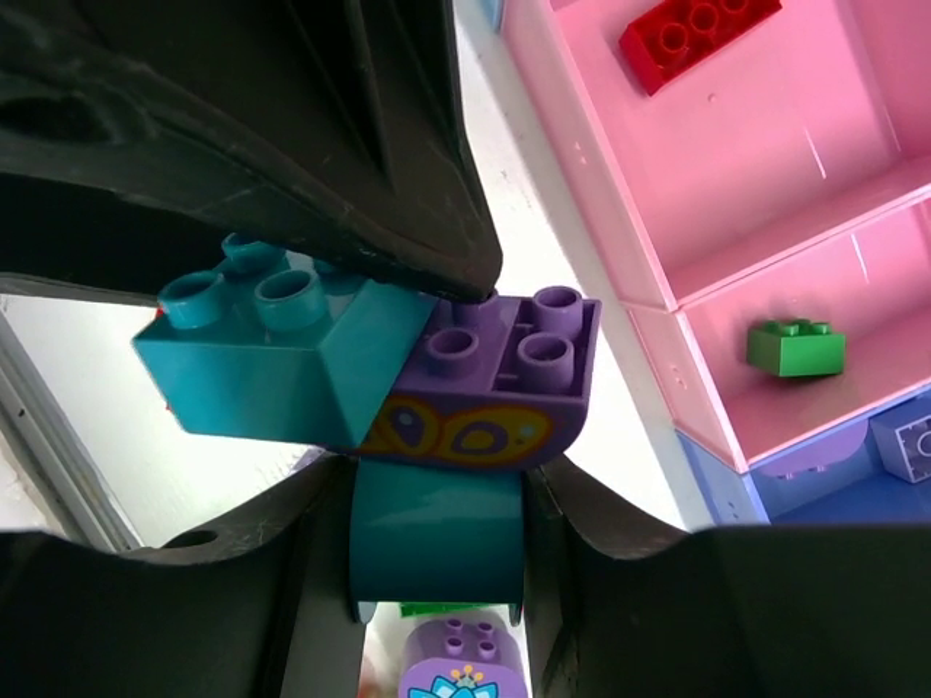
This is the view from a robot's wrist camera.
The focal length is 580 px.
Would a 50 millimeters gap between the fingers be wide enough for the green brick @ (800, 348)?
Yes
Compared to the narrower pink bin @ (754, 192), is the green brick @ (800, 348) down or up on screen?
Down
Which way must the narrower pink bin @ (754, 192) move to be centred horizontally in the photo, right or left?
Left
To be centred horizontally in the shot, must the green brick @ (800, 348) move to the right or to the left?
Left
